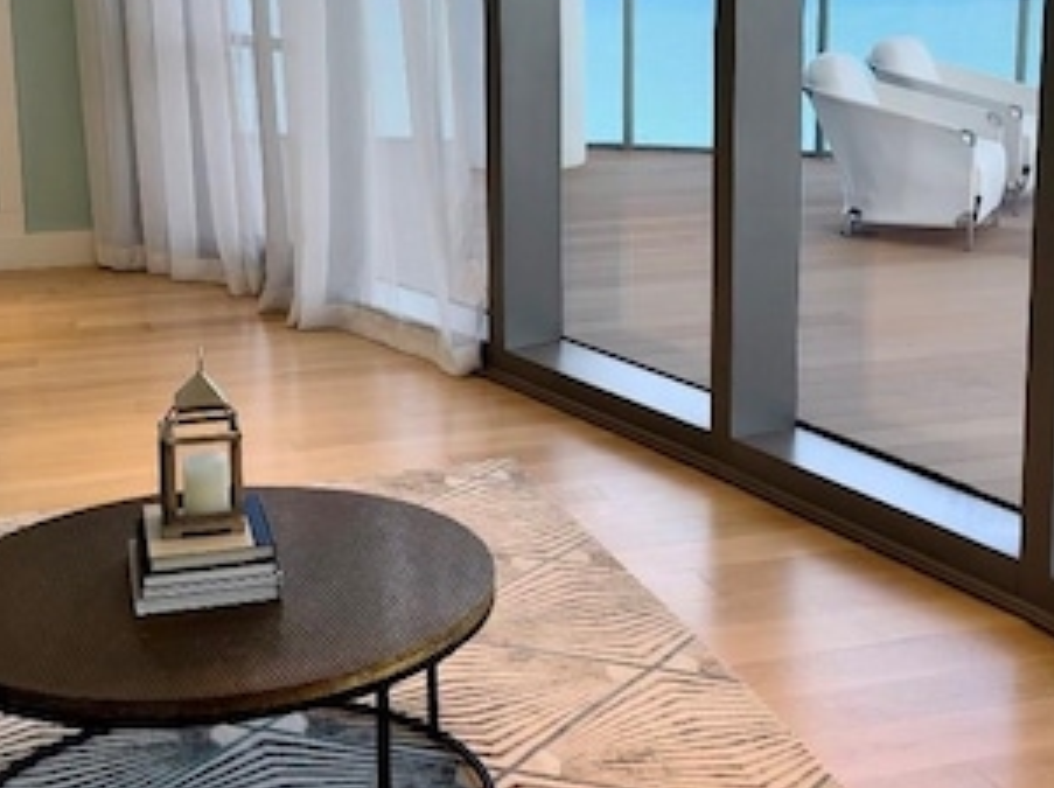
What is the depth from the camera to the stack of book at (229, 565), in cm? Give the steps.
Opposite edges: (129, 560), (279, 561)
Actual size across the view ~ 20.4 cm
Size in pixels = sqrt((279 - 129)**2 + (561 - 560)**2) = 150 px
Focal length ~ 1700 px
Distance = focal length * actual size / size in pixels = 1700 * 20.4 / 150 = 231.2 cm
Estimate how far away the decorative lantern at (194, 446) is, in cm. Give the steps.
Opposite edges: (199, 356), (198, 536)
Actual size across the view ~ 25.2 cm
Size in pixels = sqrt((199 - 198)**2 + (536 - 356)**2) = 180 px
Distance = focal length * actual size / size in pixels = 1700 * 25.2 / 180 = 238.0 cm
